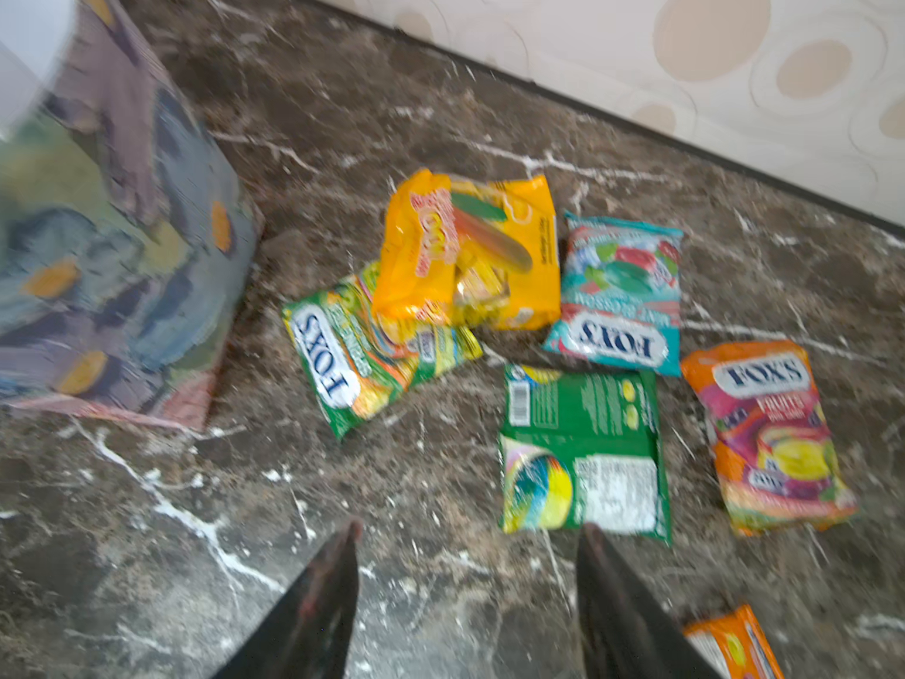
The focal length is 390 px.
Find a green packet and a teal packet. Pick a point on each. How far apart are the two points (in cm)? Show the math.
Green packet: pixel (582, 451), depth: about 33.7 cm
Teal packet: pixel (616, 293), depth: about 37.4 cm
Difference across the image: about 13.7 cm
Depth difference = 37.4 - 33.7 = 3.7 cm
Distance = sqrt(difference across the image^2 + depth difference^2) = sqrt(13.7^2 + 3.7^2) = 14.2 cm
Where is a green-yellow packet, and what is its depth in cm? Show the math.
Location: (367, 347)
Edge pixels: (343, 279), (408, 389)
Span in the image = sqrt((408 - 343)^2 + (389 - 279)^2) = 128 px
Physical span: about 11.6 cm
Distance from the camera = focal length * physical span / span in the image = 390 * 11.6 / 128 = 35.3 cm
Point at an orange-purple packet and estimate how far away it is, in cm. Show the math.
Location: (774, 432)
Edge pixels: (715, 455), (825, 419)
Span in the image = sqrt((825 - 715)^2 + (455 - 419)^2) = 116 px
Physical span: about 10.9 cm
Distance from the camera = focal length * physical span / span in the image = 390 * 10.9 / 116 = 36.6 cm
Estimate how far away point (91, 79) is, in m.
0.161
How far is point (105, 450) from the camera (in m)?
0.342
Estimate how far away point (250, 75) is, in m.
0.472
